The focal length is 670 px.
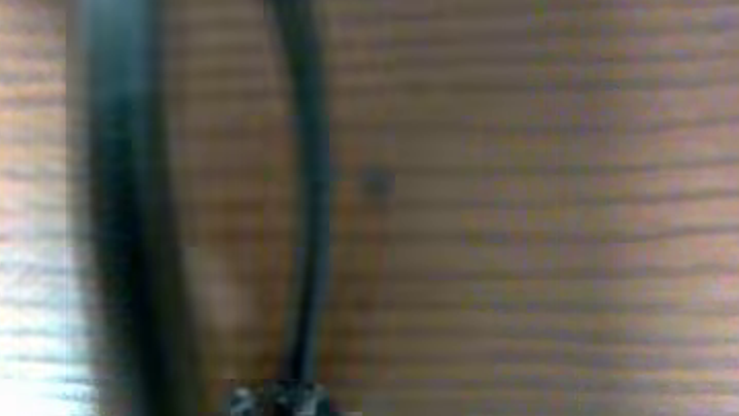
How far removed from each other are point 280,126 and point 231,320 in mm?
29

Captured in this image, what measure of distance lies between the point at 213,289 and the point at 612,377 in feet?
0.194

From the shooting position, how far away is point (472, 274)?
0.327 ft

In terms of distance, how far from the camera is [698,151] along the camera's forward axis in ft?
0.339

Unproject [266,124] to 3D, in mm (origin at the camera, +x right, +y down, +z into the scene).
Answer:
(-15, -12, 95)

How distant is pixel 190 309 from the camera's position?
94mm

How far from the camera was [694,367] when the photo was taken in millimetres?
104

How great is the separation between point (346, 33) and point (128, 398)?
62mm

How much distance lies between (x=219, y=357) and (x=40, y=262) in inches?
1.17

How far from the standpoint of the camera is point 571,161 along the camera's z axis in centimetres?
10.1

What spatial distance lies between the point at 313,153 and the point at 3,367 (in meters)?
0.056

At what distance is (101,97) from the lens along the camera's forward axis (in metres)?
0.091

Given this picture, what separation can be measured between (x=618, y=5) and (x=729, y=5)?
0.61 inches

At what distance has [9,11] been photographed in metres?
0.090

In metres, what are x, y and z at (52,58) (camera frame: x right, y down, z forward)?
(-0.046, -0.022, 0.091)

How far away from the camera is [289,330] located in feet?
0.316

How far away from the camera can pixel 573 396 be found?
0.102 metres

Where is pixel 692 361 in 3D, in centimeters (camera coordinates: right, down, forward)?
(4.6, 2.2, 10.4)
